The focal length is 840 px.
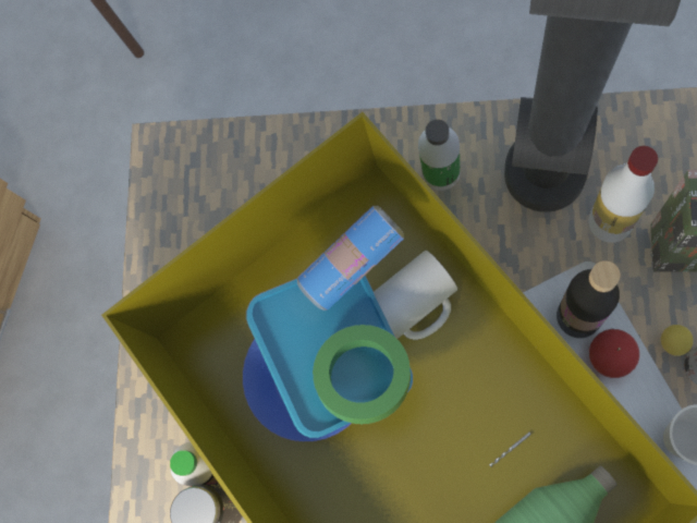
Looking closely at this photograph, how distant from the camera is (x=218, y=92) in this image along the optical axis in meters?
2.067

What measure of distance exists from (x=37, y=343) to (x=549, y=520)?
1.391m

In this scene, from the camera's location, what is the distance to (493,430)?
1.074m

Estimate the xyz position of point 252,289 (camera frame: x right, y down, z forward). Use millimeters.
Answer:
(-134, 39, 1170)

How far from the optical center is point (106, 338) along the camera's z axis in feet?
6.382

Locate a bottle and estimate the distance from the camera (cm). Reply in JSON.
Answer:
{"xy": [439, 155], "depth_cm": 106.1}

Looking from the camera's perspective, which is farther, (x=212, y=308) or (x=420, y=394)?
(x=212, y=308)

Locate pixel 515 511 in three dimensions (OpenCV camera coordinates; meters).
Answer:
(0.198, 0.297, 0.984)

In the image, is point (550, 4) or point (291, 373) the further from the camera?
point (291, 373)

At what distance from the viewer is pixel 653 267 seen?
1.093m

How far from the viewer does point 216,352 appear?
115.4cm

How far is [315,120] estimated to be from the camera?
1226mm

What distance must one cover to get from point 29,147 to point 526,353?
148.9 cm

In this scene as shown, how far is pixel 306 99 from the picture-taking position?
2.027 m

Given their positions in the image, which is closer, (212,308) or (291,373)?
(291,373)

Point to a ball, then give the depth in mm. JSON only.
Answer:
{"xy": [676, 340], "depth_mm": 1034}

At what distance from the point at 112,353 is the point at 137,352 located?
962mm

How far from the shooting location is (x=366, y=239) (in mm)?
974

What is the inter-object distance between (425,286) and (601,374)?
9.91 inches
